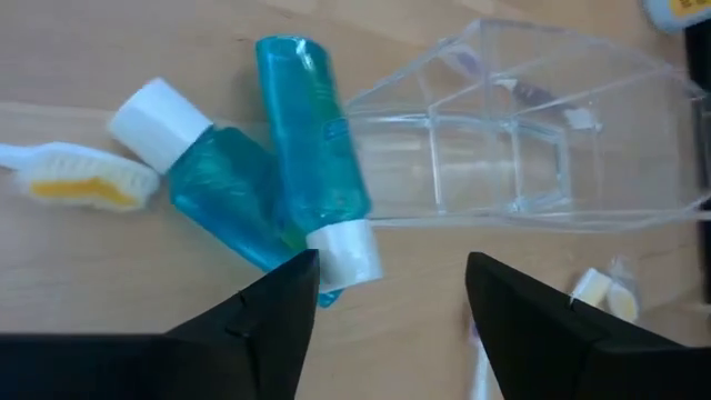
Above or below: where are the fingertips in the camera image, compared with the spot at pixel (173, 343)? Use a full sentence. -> The fingertips appear above the spot at pixel (173, 343) in the camera image.
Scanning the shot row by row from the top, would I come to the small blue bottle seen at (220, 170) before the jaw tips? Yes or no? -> Yes.
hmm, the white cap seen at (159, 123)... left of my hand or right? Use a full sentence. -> The white cap seen at (159, 123) lies to the gripper's left.
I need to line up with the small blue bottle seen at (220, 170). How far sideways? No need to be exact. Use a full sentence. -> The lateral move that lines the hand up with the small blue bottle seen at (220, 170) is 0.05 m to the left.
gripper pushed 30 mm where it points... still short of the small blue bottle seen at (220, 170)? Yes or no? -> No.
